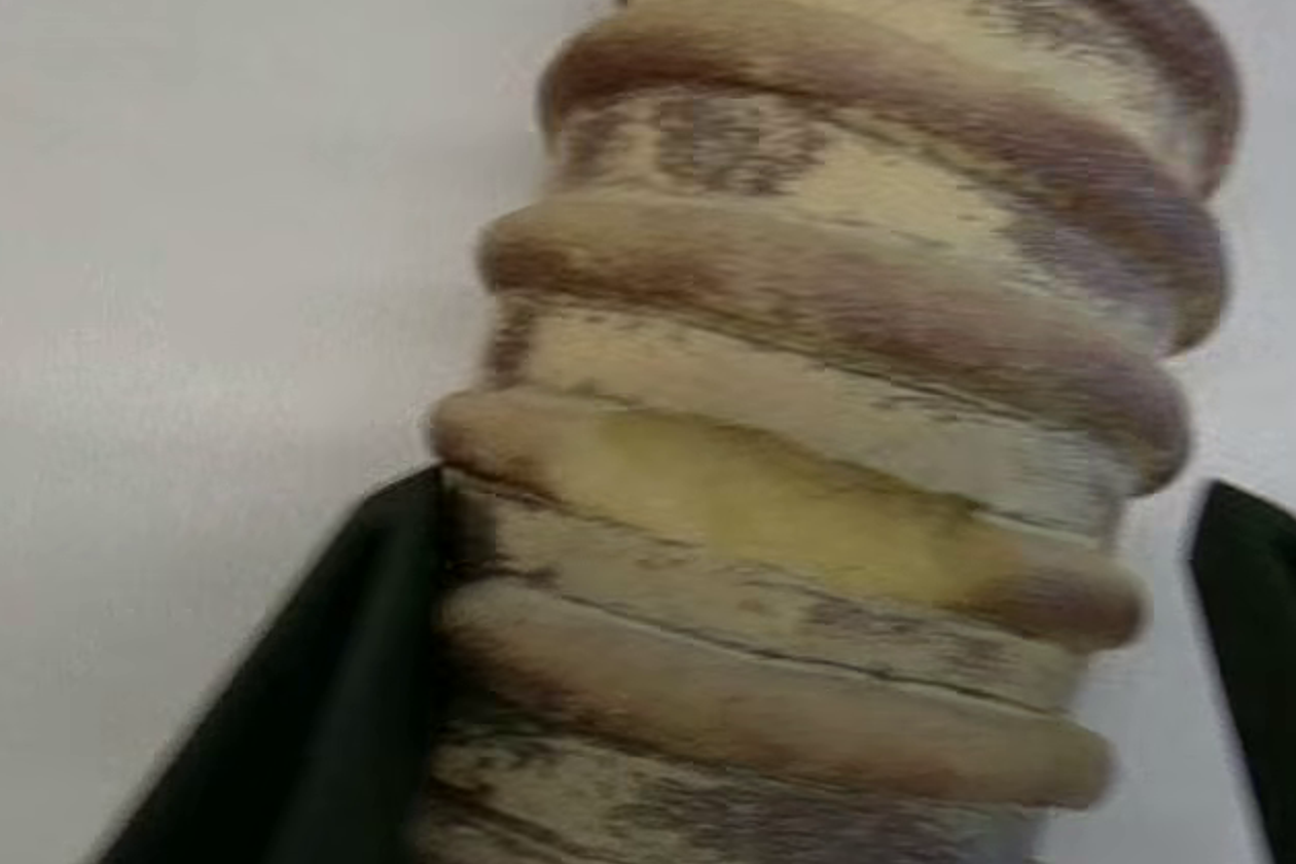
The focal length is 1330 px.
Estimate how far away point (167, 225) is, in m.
0.172
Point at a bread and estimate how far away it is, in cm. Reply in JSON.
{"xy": [852, 274], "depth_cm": 10.3}
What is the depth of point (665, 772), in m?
0.102
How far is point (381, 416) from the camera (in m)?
0.173
